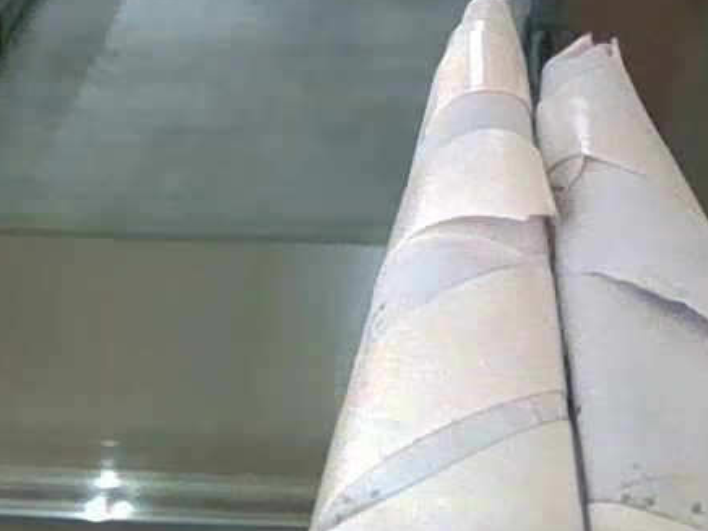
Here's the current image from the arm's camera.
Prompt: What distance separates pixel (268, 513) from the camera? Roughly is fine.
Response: Roughly 1.31 m.

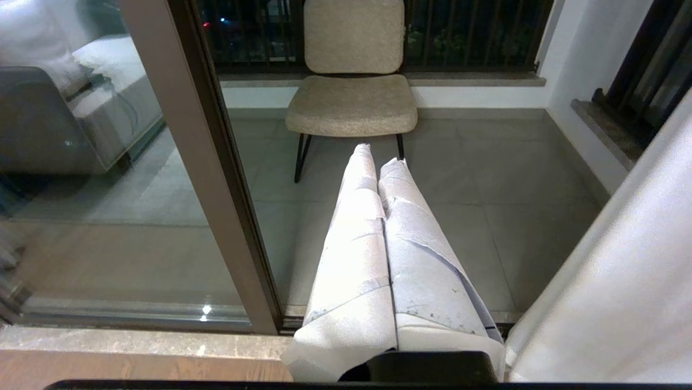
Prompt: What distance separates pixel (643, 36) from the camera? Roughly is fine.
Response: Roughly 1.47 m.

